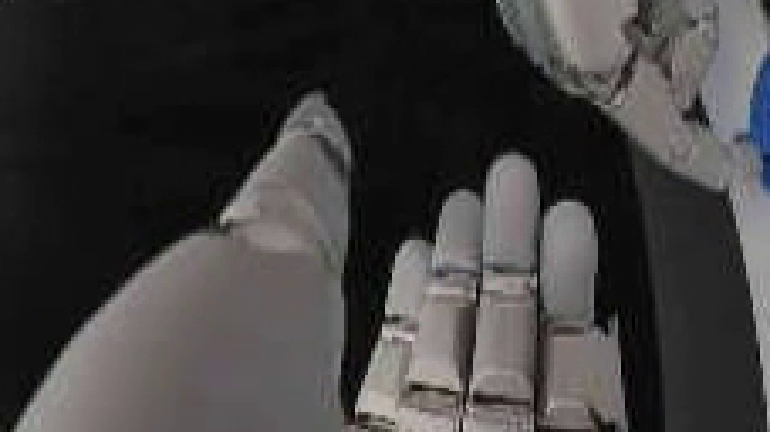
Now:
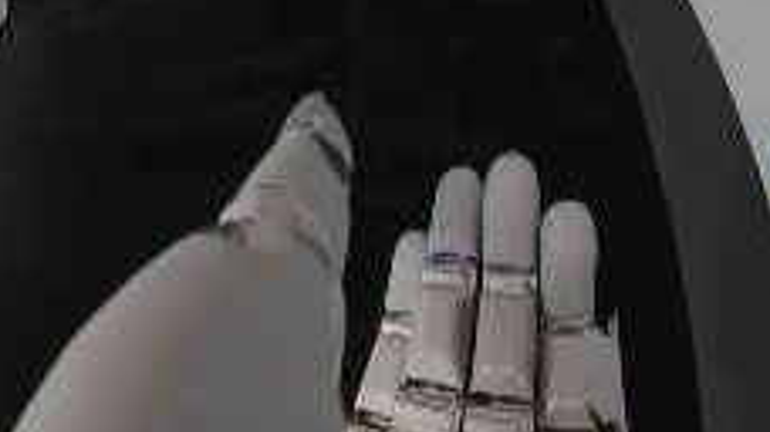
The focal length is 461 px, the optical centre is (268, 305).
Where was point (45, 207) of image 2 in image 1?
[39, 177]
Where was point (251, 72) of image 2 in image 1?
[245, 49]
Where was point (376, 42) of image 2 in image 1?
[369, 25]
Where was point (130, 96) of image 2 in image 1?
[125, 68]
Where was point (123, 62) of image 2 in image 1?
[118, 34]
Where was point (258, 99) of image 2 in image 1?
[251, 77]
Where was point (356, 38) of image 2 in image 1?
[350, 21]
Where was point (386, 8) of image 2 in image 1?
out of view
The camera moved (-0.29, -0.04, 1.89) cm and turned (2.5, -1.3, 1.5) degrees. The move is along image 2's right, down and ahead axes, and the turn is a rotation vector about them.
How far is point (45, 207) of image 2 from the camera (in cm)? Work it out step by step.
Match in image 1: (39, 177)
Lens distortion: too large to triangulate
Estimated depth ≈ 99.4 cm
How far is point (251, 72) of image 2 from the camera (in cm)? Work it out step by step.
Match in image 1: (245, 49)
Lens distortion: too large to triangulate
Estimated depth ≈ 87.6 cm
